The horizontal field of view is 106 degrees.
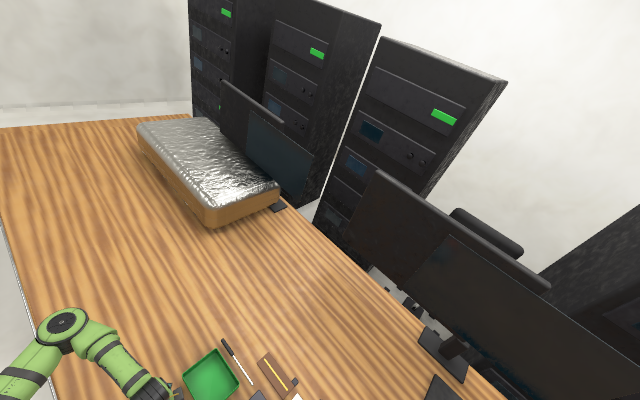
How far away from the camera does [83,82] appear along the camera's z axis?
3132mm

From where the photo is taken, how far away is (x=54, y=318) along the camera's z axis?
1.954ft

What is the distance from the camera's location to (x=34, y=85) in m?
2.85

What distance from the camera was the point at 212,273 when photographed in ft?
3.88

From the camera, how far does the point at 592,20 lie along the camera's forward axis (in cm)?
201.4

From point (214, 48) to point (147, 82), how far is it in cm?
197.3

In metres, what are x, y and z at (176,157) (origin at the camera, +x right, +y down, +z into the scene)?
(-0.832, -0.246, 1.418)

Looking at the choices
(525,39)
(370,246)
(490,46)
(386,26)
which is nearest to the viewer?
(370,246)

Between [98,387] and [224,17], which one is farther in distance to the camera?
[224,17]

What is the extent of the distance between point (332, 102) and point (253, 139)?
3.053 ft

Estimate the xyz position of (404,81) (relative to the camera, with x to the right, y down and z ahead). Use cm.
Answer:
(51.1, -71.7, 148.1)

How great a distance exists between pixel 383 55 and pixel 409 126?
18.36 inches

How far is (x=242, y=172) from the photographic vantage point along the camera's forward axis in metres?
1.48

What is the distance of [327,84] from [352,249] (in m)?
1.43

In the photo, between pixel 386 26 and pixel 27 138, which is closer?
pixel 27 138

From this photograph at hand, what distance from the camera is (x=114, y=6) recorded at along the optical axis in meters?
2.93

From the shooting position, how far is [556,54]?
220.1cm

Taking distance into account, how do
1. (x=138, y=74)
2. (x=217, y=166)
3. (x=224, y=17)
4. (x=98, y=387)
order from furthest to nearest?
(x=138, y=74) > (x=224, y=17) > (x=217, y=166) > (x=98, y=387)

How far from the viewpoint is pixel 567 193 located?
96.54 inches

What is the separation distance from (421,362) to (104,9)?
4.61 metres

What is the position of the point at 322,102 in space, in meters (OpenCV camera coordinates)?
(0.021, -0.809, 2.032)

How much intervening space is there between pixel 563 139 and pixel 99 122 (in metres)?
4.01

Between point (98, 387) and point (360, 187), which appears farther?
point (360, 187)
